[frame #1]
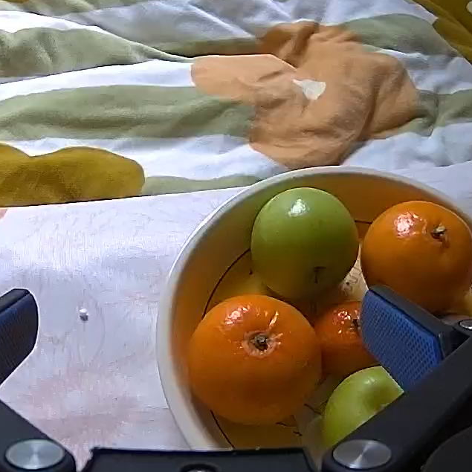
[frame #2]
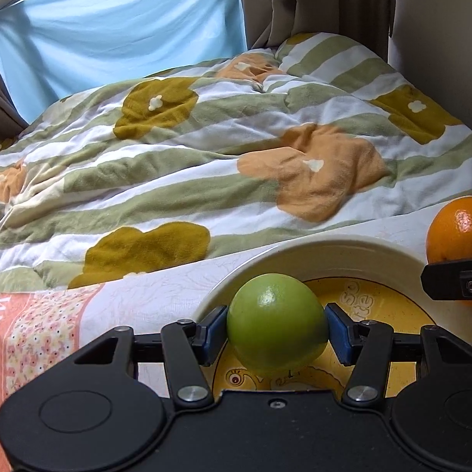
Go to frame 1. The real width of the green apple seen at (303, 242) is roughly 55 mm.
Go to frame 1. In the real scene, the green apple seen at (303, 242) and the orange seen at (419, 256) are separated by 57 mm, point to point.
